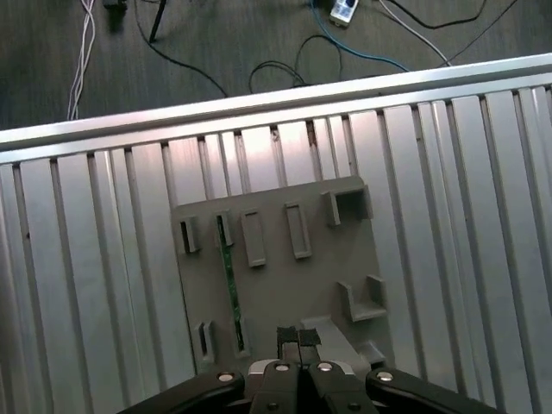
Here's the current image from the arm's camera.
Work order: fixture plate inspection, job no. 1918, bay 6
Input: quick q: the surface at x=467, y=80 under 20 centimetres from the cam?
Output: No
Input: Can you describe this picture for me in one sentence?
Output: Seen from above, a robot gripper hovers over a grey plastic fixture with upright slots, one pair holding a thin green board, on a ridged metal surface with cables on the floor beyond.
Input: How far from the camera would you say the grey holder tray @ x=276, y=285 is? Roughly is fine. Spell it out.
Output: Thirty-six centimetres
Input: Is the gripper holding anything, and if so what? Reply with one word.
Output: Unclear
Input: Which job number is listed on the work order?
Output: Job no. 1918
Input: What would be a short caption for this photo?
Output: Gripper above a grey slotted fixture
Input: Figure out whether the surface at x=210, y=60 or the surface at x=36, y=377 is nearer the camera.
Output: The surface at x=36, y=377
